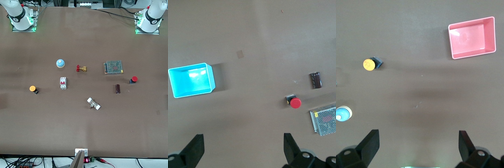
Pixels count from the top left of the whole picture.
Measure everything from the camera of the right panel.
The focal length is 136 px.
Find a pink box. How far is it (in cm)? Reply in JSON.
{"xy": [474, 54], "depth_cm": 45.4}
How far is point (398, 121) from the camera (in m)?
0.594
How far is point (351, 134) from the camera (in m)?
0.613
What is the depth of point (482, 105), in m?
0.571
